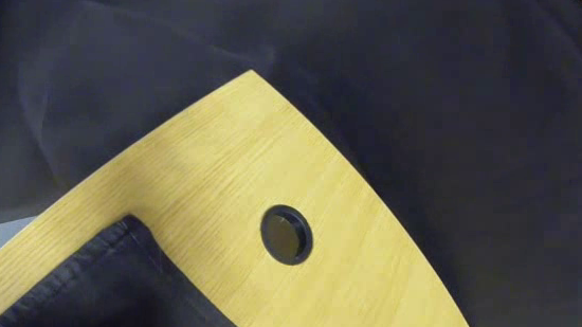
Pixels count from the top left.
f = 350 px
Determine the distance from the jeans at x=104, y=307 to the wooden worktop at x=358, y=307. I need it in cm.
23.7

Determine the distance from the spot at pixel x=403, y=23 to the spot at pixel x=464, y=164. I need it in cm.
17.5

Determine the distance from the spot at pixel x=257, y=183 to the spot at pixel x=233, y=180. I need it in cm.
2.5

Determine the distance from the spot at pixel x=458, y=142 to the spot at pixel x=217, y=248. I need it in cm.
27.9

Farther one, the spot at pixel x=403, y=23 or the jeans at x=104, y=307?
spot at pixel x=403, y=23

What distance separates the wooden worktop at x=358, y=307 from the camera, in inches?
11.9

